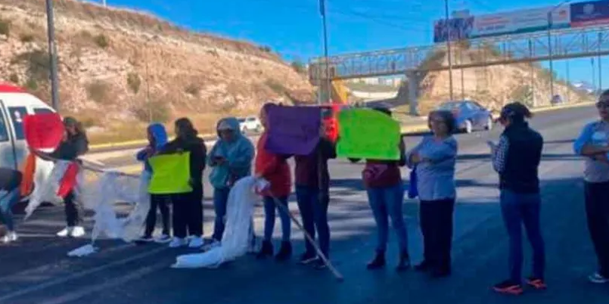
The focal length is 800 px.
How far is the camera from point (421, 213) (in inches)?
303

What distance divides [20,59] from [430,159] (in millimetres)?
46893

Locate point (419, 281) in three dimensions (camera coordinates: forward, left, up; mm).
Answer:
(7400, -1066, -1202)

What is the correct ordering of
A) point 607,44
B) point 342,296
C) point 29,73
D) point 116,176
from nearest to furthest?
1. point 342,296
2. point 116,176
3. point 29,73
4. point 607,44

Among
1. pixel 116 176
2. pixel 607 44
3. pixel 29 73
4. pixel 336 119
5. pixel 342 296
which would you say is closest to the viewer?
pixel 342 296

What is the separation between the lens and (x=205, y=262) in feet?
27.4

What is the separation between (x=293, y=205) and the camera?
12778mm

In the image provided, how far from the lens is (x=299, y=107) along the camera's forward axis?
8.10 m

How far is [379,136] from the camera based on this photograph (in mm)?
7902

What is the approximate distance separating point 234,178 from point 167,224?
150 cm

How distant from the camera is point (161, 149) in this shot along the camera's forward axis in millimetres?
9730

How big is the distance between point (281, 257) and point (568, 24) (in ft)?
228

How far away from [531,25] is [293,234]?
68360 millimetres

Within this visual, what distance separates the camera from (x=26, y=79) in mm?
49033

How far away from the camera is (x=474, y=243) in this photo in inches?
357

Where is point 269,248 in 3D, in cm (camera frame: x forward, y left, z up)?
(889, 38, -107)

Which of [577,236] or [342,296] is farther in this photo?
[577,236]

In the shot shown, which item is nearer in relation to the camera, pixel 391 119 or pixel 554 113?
pixel 391 119

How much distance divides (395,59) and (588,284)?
206 feet

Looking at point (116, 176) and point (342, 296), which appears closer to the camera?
point (342, 296)

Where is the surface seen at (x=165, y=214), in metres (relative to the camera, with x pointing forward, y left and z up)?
(10.07, 1.74, -0.78)

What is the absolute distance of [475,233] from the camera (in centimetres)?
971

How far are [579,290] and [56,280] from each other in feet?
16.4
